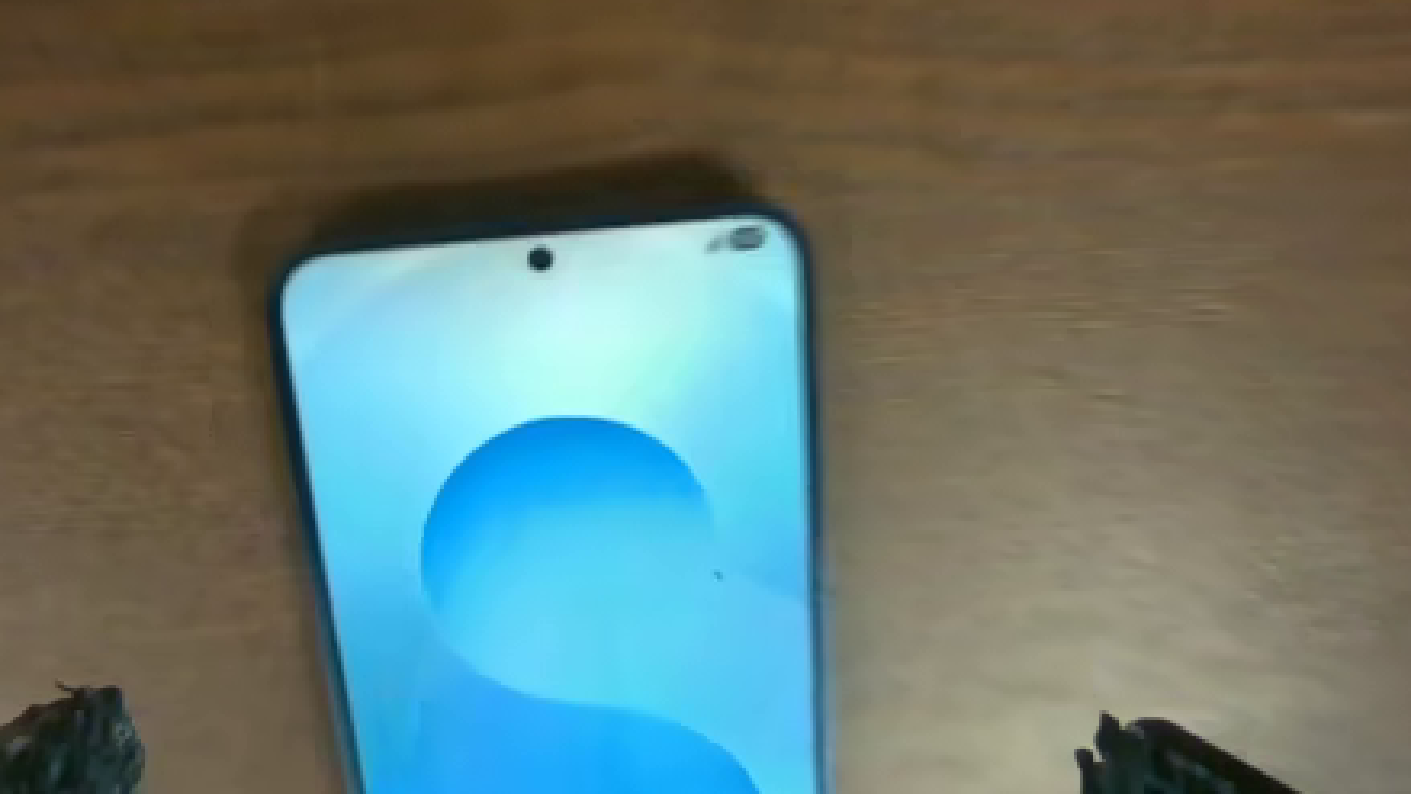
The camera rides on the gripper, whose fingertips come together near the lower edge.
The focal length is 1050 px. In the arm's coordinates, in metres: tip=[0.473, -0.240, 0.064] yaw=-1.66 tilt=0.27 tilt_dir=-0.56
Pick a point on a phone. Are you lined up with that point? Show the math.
Phone: pixel (548, 390)
Going straight down, the gripper lands at: (574, 538)
Error right in the picture: about -0.004 m
Error up in the picture: about 0.023 m
Picture right, in the arm's axes = (cos(yaw), sin(yaw)) = (cos(-1.66), sin(-1.66)) = (-0.089, -0.996)
Picture up, in the arm's axes = (-sin(yaw), cos(yaw)) = (0.996, -0.089)
Move = error right * picture right + error up * picture up = -0.004 * (-0.089, -0.996) + 0.023 * (0.996, -0.089) = (0.023, 0.002) m
Target = tip + move = (0.473, -0.240) + (0.023, 0.002) = (0.496, -0.238) m
Length of the move = sqrt(0.023^2 + 0.002^2) = 0.023 m
Lined up (within 0.02 m)? 0.023 >= 0.02, so no
